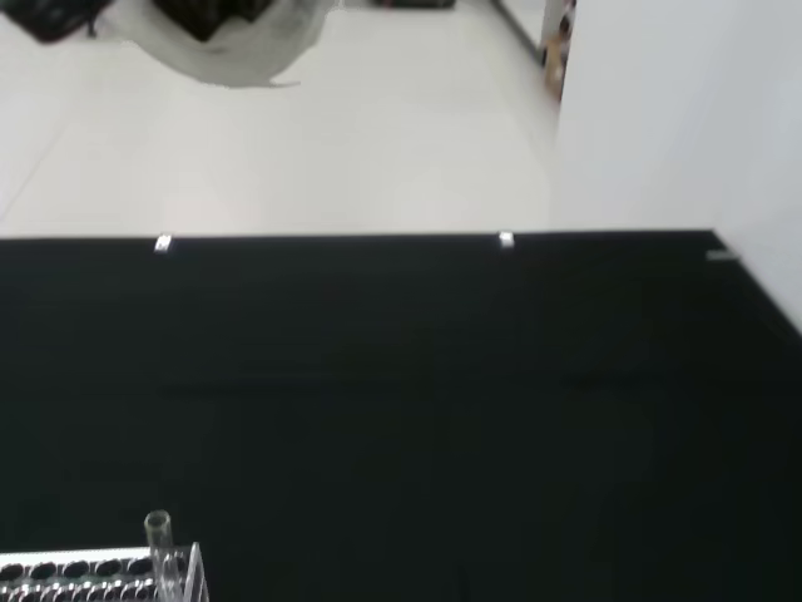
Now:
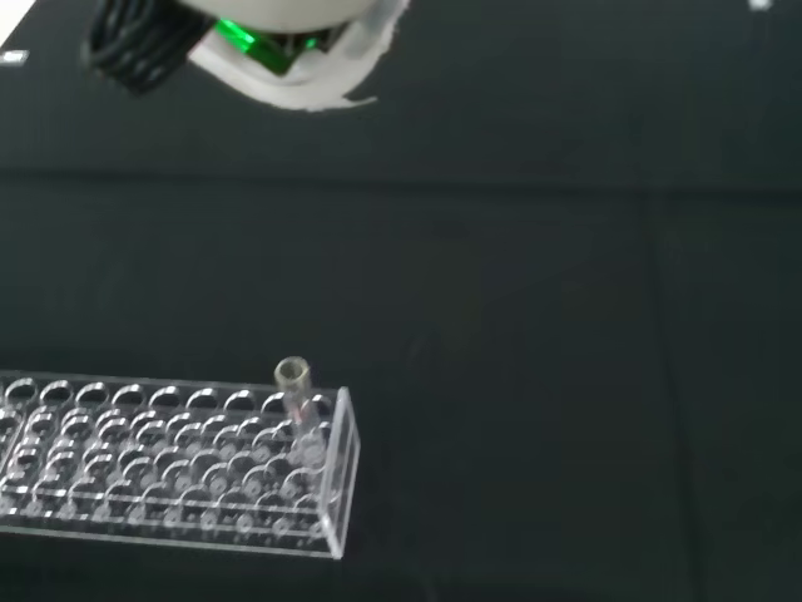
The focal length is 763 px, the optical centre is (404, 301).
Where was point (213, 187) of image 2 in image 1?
[72, 401]
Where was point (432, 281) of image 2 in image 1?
[266, 464]
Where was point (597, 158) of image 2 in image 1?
[392, 361]
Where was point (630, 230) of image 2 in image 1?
[419, 413]
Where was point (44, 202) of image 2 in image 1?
out of view
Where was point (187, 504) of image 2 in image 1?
out of view
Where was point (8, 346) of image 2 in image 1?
out of view
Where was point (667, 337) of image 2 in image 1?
[449, 492]
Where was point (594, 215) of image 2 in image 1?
[391, 403]
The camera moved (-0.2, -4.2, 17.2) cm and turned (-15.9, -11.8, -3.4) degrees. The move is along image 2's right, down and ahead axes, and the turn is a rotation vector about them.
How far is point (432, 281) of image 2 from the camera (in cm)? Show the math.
In image 1: (266, 464)
Lens distortion: small
Corrected for the turn = (266, 464) rotated by (15.9, 11.8, 3.4) degrees = (424, 245)
Shift in y = 245 - 281 = -36 px
Pixels from centre = 245 - 301 = -56 px
Depth = (focal length · move down - pixels from centre · move ahead) / shift = (763 · (-4.2) - (-56) · 17.2) / (-36) = (-3204.6 - (-963.2)) / (-36) = -2241.4 / (-36) = 62.3 cm
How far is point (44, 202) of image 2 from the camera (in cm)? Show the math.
In image 1: out of view, so can't triangulate
Depth by eye ≈ 69.1 cm
